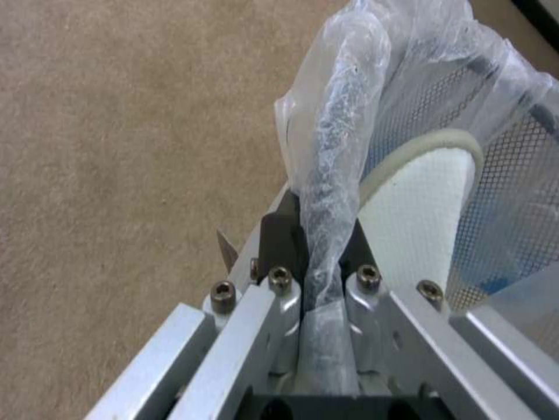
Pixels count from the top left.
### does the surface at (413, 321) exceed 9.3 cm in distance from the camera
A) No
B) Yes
A

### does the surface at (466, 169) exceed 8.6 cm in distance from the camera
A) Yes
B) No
A

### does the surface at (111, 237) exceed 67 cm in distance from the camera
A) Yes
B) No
B

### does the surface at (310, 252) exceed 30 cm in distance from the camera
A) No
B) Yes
A

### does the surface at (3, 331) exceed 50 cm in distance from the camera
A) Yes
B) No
B

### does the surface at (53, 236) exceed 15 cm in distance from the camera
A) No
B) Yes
B

